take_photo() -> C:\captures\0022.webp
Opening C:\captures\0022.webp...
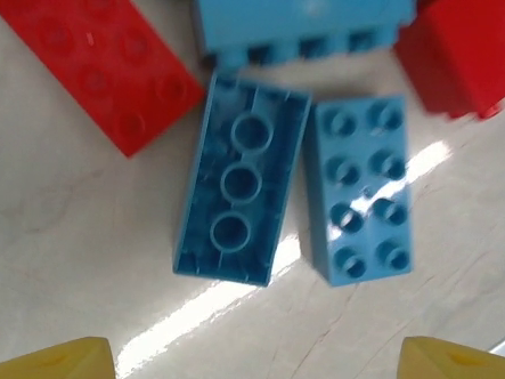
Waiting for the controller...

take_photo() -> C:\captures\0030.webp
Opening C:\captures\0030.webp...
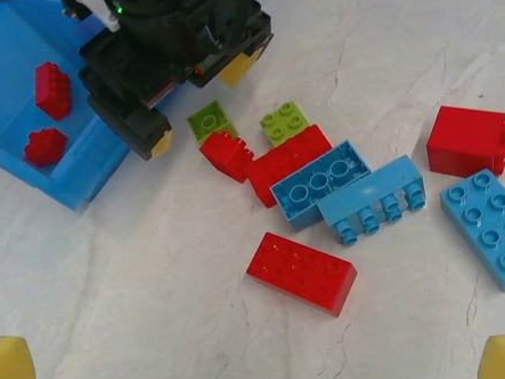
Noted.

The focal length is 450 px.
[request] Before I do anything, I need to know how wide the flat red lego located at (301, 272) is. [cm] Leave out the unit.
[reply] 3.2
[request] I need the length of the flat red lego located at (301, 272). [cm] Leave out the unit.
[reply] 6.5
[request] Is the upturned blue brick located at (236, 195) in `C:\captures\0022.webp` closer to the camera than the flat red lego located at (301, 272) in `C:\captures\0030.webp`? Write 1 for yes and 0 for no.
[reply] 1
